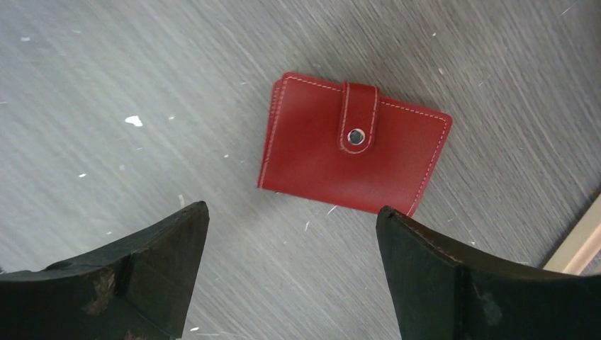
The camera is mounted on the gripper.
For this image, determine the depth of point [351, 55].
~0.187 m.

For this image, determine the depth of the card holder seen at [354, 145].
~0.181 m.

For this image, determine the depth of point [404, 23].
~0.179 m.

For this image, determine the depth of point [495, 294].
~0.061 m.

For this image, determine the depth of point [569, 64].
~0.180 m.

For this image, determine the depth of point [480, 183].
~0.208 m.

